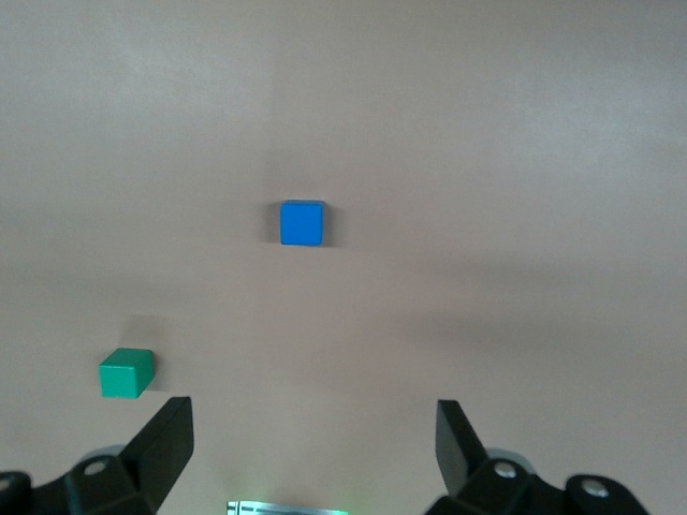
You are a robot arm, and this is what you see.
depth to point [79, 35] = 48.5 cm
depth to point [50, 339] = 58.8 cm
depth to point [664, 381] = 61.1 cm
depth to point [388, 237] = 55.2 cm
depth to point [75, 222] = 54.4 cm
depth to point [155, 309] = 57.7 cm
